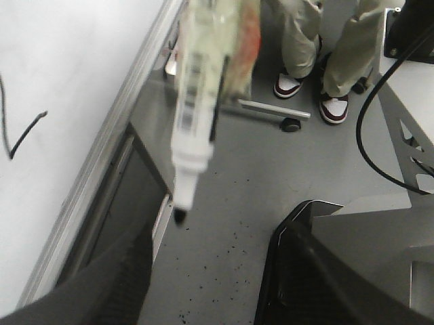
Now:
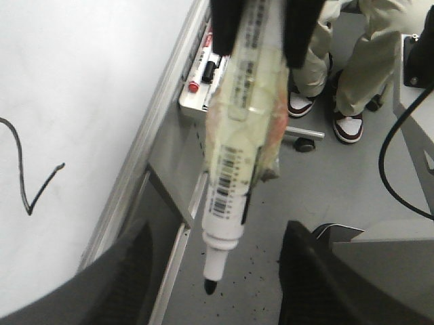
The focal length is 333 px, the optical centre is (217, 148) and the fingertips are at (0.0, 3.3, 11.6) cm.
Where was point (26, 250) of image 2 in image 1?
[7, 193]
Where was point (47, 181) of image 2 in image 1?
[29, 127]
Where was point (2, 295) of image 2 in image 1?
out of view
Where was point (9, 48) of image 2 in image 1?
out of view
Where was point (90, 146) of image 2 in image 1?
[73, 97]
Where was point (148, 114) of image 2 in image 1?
[132, 71]
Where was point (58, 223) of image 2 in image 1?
[39, 170]
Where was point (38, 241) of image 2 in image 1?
[19, 185]
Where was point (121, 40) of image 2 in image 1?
out of view
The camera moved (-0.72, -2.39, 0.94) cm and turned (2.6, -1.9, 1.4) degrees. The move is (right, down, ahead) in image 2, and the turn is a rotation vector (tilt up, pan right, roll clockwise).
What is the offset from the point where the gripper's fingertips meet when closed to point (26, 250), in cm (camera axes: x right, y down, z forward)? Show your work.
Same point in image 1: (7, 193)
Lens distortion: small
Corrected for the turn = (7, 193) rotated by (-2.6, 1.9, -1.4) degrees = (22, 212)
Parallax in y = 212 - 250 = -38 px
Pixels from centre = 212 - 148 = 64 px
Depth = (focal length * move down - pixels from centre * move ahead) / parallax = (333 * (-2.39) - 64 * 0.94) / (-38) = (-795.87 - 60.16) / (-38) = -856.03 / (-38) = 22.5 cm
Right of the camera ~ -12.7 cm
Down from the camera ~ 6.8 cm
From the fingertips = (right, down, depth) - fingertips = (-12.7, 6.8, 22.5) - (0.0, 3.3, 11.6) = (-12.7, 3.5, 10.9) cm
Would the fingertips close on that exact spot? no
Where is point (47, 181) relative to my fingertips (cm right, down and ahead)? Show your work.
Same point in image 1: (29, 127)
Lens distortion: small
Corrected for the turn = (29, 127) rotated by (-2.6, 1.9, -1.4) degrees = (43, 147)
Parallax in y = 147 - 181 = -34 px
Pixels from centre = 147 - 148 = -1 px
Depth = (focal length * move down - pixels from centre * move ahead) / parallax = (333 * (-2.39) - (-1) * 0.94) / (-34) = (-795.87 - (-0.94)) / (-34) = -794.93 / (-34) = 23.4 cm
Right of the camera ~ -11.8 cm
Down from the camera ~ 2.2 cm
From the fingertips = (right, down, depth) - fingertips = (-11.8, 2.2, 23.4) - (0.0, 3.3, 11.6) = (-11.8, -1.1, 11.8) cm
Would the fingertips close on that exact spot? no
